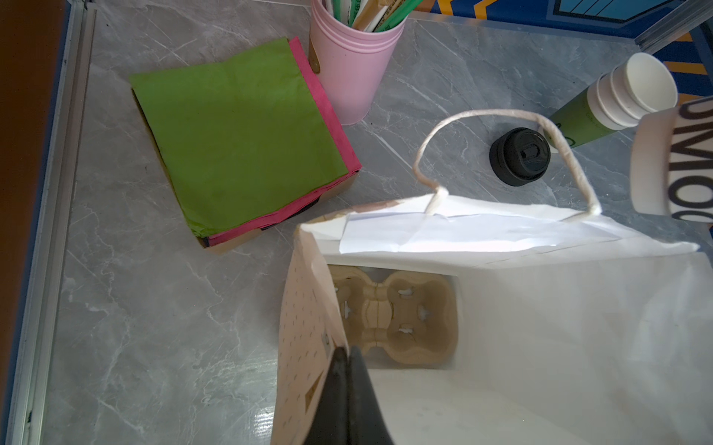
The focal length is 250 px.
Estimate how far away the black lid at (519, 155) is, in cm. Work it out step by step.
Real span ~ 8.6 cm
Edge pixels: (505, 134), (535, 179)
Span in pixels = sqrt((535 - 505)**2 + (179 - 134)**2) = 54 px
Depth = focal length * real span / span in pixels = 250 * 8.6 / 54 = 39.8 cm
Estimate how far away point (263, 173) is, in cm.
31.5
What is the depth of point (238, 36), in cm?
39.9
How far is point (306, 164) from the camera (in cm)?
32.1
